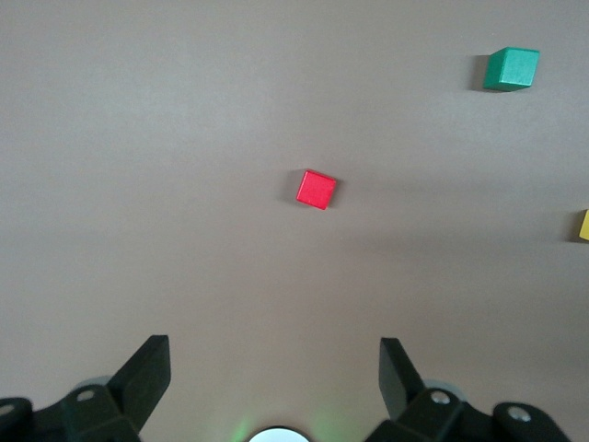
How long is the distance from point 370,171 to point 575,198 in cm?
35.1

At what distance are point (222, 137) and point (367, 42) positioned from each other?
27.6 centimetres

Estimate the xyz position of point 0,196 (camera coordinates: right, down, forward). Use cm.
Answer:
(-52.6, -5.0, 62.7)

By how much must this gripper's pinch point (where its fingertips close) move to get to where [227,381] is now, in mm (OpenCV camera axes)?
(-126, 245, 533)

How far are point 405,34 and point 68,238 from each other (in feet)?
2.201

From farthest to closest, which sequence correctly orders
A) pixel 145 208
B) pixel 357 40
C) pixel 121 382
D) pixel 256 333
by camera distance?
1. pixel 256 333
2. pixel 145 208
3. pixel 357 40
4. pixel 121 382

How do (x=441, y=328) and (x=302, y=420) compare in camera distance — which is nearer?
(x=441, y=328)

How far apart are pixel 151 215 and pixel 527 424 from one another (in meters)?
0.626

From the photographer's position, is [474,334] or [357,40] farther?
[474,334]

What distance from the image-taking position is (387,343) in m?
0.154

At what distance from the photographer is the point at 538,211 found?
0.605 meters

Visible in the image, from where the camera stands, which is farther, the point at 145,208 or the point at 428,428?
the point at 145,208

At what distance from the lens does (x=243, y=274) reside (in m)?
0.647

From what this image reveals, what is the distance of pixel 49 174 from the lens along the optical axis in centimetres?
61.6

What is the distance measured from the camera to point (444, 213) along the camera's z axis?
610mm

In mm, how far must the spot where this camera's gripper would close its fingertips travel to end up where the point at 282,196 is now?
463

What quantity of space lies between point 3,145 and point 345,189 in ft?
1.941

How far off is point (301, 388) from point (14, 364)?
57.2 centimetres

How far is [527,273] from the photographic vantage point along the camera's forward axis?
2.065ft

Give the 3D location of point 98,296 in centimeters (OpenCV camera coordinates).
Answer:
(-37.2, 13.5, 66.5)

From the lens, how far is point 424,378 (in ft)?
2.236

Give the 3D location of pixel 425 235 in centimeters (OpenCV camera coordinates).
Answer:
(22.4, 1.8, 62.0)

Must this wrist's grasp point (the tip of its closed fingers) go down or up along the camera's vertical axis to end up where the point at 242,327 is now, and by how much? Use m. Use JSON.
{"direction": "down", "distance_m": 0.130}

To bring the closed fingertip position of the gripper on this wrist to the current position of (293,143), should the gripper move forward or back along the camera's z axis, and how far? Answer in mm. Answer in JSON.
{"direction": "forward", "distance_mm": 429}

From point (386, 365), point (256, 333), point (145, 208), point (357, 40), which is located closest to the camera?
point (386, 365)

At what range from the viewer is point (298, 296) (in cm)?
65.3

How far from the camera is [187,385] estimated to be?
702 mm
